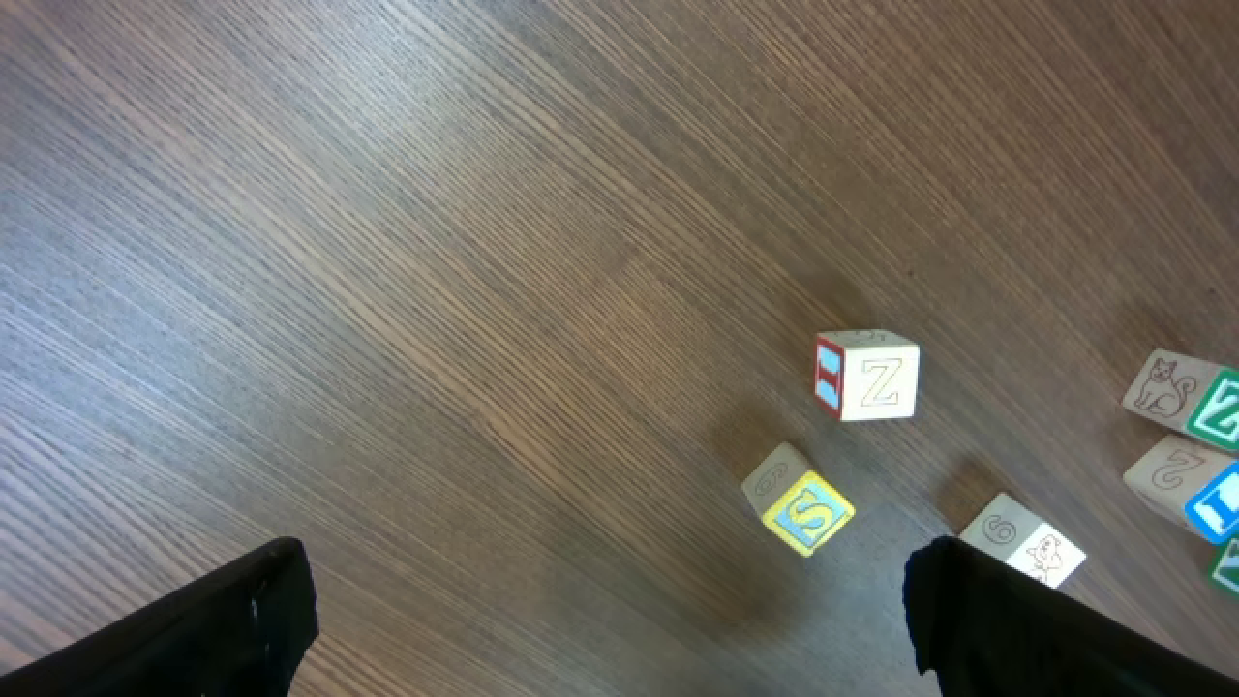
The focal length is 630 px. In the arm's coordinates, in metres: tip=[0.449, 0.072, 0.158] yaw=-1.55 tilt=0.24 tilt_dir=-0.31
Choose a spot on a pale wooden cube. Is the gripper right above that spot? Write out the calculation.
Pale wooden cube: at (866, 374)
Where the gripper would land: (587, 339)
Gap right in the image ≈ 0.107 m
Gap up in the image ≈ -0.008 m
Image right, in the arm's axes = (cos(yaw), sin(yaw)) = (cos(-1.55), sin(-1.55)) = (0.021, -1.000)
Image up, in the arm's axes = (-sin(yaw), cos(yaw)) = (1.000, 0.021)
Move = gap right × image right + gap up × image up = 0.107 × (0.021, -1.000) + (-0.008) × (1.000, 0.021) = (-0.006, -0.107) m
Target = tip + move = (0.449, 0.072) + (-0.006, -0.107) = (0.443, -0.035) m
Distance to move = √((-0.006)² + (-0.107)²) = 0.107 m
Lined up (within 0.02 m)? 0.107 ≥ 0.02, so no
